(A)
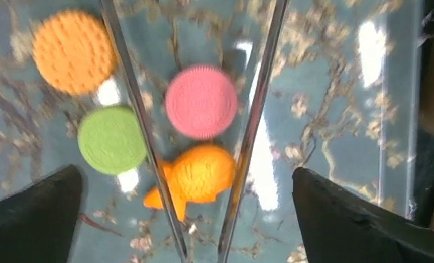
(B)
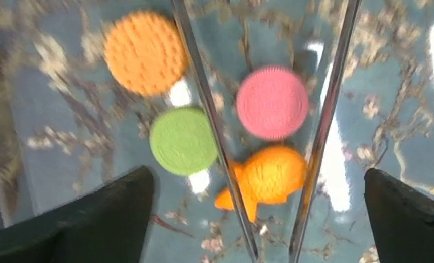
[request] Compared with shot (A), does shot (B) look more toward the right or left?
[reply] Left.
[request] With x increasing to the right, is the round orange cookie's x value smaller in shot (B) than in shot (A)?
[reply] No.
